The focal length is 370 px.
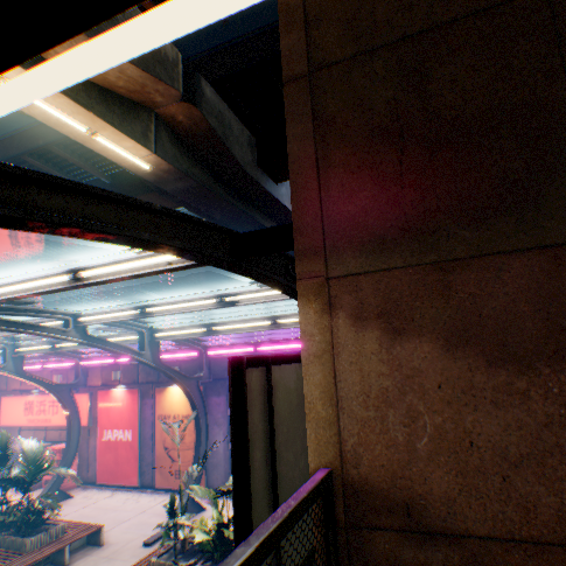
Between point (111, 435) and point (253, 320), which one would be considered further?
point (111, 435)

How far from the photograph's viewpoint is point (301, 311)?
8.13 ft

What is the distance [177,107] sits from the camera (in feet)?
41.9

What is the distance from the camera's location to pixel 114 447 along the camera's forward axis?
18.0 m

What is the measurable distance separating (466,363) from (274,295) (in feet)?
20.9

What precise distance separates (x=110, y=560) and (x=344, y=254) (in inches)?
519

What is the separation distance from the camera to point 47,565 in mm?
11110

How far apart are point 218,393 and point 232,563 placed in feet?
51.7

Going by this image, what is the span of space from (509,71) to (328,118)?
112cm

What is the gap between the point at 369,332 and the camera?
2271 mm

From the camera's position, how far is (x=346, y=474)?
2195mm

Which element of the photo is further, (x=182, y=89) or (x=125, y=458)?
(x=125, y=458)

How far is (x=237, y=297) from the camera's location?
856 cm

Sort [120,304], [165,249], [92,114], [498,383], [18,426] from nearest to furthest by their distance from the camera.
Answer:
[498,383] → [165,249] → [92,114] → [18,426] → [120,304]

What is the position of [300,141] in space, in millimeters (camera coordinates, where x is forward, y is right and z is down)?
(2685, 132, -1003)

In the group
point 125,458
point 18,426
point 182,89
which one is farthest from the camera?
point 18,426

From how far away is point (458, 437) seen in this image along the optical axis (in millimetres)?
1980

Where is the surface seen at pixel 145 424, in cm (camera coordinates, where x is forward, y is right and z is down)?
(1764, -639, 662)

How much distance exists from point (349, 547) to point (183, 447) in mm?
16109

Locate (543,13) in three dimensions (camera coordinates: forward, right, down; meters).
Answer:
(2.15, 1.52, -1.57)

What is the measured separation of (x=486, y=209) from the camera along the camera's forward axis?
6.91 feet

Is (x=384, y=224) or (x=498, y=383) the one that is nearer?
(x=498, y=383)

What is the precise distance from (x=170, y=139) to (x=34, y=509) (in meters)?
12.7
